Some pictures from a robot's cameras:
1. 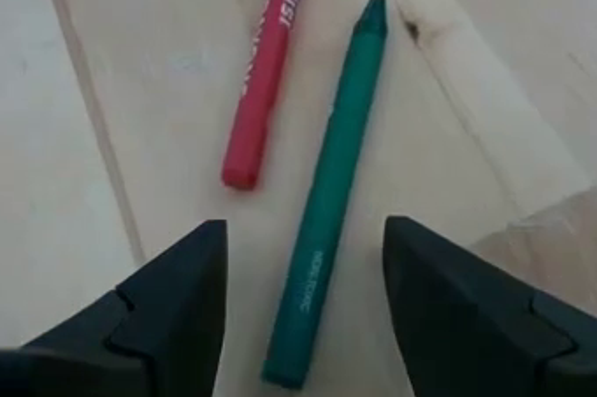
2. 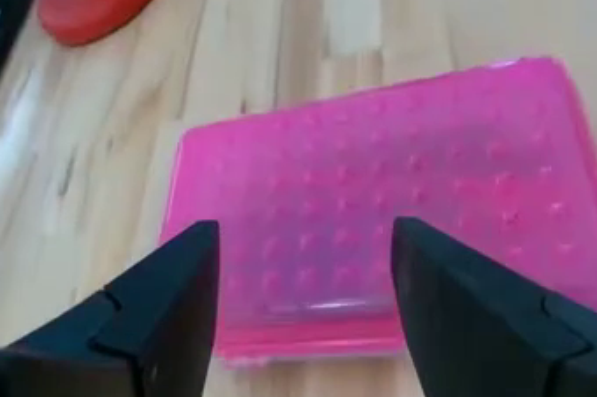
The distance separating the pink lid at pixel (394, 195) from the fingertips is 151 millimetres.
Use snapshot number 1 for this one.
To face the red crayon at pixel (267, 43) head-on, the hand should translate 8 millimetres left and 33 millimetres up.
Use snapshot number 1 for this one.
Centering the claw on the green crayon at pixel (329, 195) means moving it 4 millimetres right and 8 millimetres up.
